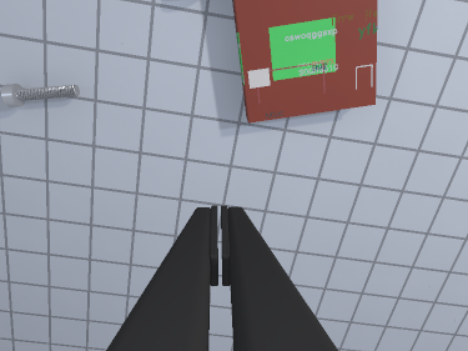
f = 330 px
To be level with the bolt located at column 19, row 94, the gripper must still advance 24 centimetres.
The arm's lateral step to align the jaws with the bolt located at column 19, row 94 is 20 centimetres left.
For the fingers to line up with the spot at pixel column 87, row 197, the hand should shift 15 centimetres left.
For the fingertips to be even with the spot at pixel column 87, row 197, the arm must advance 25 centimetres.
